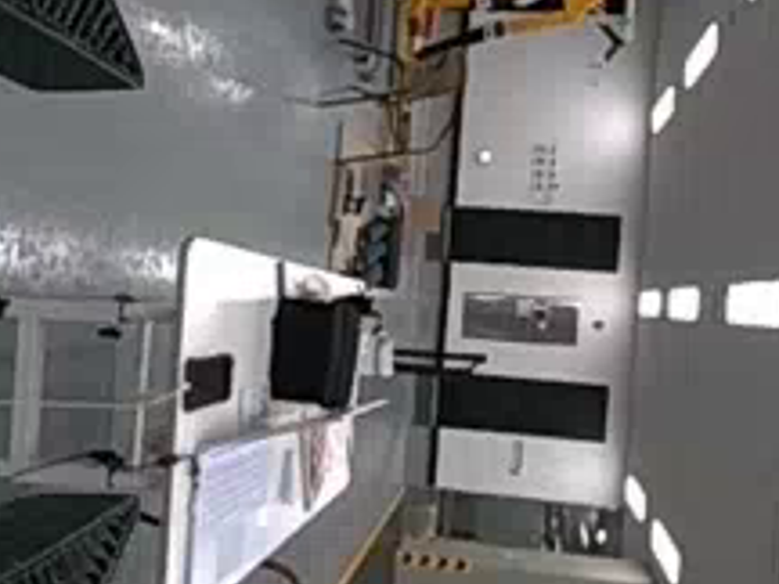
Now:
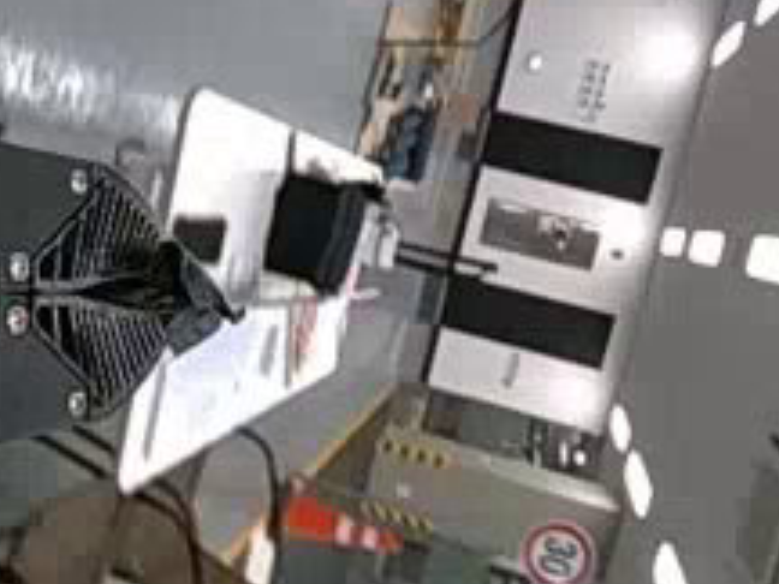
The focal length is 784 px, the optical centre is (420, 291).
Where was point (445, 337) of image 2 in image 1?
[444, 436]
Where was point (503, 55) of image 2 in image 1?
[453, 155]
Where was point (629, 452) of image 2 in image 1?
[650, 521]
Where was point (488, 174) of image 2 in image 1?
[459, 269]
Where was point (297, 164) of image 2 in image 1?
[288, 289]
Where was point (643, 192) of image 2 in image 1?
[611, 261]
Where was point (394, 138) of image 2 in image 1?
[365, 250]
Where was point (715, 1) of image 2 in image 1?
[643, 74]
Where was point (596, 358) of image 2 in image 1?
[599, 432]
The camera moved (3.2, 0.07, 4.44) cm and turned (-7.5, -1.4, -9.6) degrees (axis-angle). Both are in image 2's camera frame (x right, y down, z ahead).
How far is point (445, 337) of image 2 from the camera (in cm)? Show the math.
In image 1: (444, 436)
Lens distortion: small
Corrected for the turn = (444, 436) rotated by (7.5, 1.4, 9.6) degrees = (447, 336)
Disparity in x = 447 - 445 = 2 px, too small to triangulate
Depth: about 959.0 cm
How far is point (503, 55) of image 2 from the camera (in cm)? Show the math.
In image 1: (453, 155)
Lens distortion: small
Corrected for the turn = (453, 155) rotated by (7.5, 1.4, 9.6) degrees = (505, 56)
Disparity in x = 505 - 503 = 2 px, too small to triangulate
Depth: about 917.3 cm
